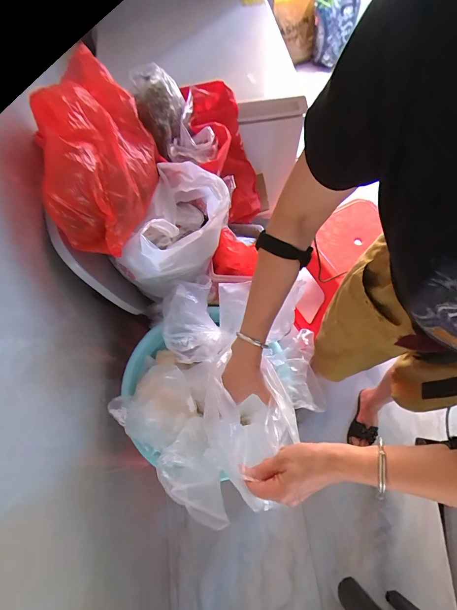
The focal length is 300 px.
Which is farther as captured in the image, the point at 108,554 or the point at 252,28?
the point at 252,28

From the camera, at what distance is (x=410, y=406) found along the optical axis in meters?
0.779

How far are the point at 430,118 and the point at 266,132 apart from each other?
64.0 centimetres

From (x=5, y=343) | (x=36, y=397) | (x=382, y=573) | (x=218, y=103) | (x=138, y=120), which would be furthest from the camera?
(x=382, y=573)

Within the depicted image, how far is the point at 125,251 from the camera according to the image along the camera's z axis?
548 mm

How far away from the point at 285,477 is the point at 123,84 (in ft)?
2.417

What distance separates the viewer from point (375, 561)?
39.89 inches

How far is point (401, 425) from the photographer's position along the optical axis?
1173 millimetres

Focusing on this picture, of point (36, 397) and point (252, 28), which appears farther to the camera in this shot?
point (252, 28)

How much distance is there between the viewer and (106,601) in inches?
35.31

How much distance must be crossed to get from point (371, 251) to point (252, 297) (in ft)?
0.813

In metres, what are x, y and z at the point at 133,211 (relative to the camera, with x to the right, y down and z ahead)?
(-0.166, -0.164, 0.533)

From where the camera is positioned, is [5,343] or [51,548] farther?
[51,548]

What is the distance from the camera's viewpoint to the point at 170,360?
0.707 m

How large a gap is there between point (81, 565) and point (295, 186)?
1.179m

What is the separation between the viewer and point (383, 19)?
0.189 m

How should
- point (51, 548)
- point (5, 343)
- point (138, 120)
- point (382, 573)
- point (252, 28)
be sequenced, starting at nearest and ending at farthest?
point (5, 343) → point (138, 120) → point (51, 548) → point (382, 573) → point (252, 28)

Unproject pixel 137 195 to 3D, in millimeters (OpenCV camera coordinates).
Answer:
(-161, -193, 539)

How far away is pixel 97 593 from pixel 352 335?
1049 millimetres

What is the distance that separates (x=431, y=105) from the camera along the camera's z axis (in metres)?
0.217

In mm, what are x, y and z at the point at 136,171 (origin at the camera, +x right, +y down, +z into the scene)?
(-164, -237, 542)

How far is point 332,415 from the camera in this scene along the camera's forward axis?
128.8 centimetres

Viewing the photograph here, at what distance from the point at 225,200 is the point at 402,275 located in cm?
31.4
